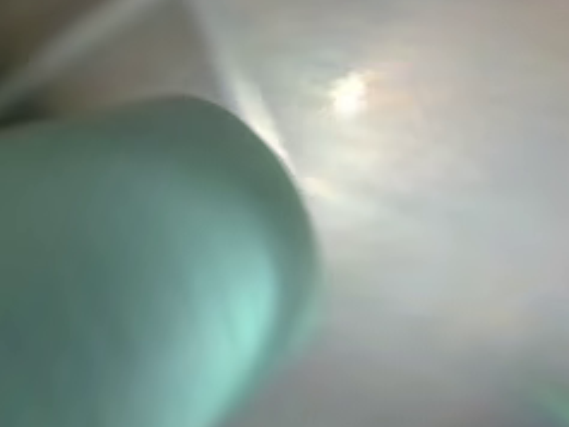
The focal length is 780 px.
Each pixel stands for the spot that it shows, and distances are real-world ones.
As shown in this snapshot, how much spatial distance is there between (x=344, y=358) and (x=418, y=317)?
0.03 m

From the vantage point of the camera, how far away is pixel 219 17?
0.624ft

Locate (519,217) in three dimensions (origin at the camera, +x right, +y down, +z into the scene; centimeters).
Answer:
(8.0, 0.2, 28.4)

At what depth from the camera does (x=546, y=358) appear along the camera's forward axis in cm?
32.3

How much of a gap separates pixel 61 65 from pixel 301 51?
0.216ft

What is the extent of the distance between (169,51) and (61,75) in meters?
0.03

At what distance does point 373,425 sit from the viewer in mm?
272

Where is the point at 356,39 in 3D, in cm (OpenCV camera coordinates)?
(1.8, -4.6, 21.8)

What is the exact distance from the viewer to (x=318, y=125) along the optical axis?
21.8 cm

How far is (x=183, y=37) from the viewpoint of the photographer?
0.610ft

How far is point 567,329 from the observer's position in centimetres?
32.6

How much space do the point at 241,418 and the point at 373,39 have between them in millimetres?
116

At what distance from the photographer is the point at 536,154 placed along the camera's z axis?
0.28 metres

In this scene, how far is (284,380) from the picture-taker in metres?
0.24

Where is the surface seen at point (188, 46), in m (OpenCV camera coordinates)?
(-0.023, -0.040, 0.188)

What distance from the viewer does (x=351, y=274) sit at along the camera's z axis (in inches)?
9.59
